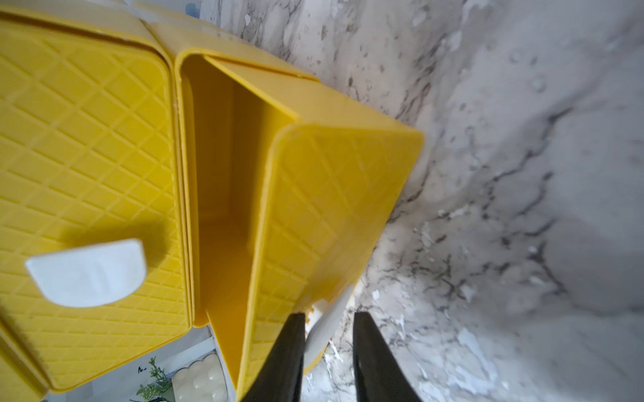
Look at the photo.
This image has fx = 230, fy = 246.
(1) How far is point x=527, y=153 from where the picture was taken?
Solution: 7.0 cm
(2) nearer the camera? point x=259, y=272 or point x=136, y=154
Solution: point x=259, y=272
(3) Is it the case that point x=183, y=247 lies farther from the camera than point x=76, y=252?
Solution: yes
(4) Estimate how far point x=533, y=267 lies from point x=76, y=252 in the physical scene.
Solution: 17.0 cm
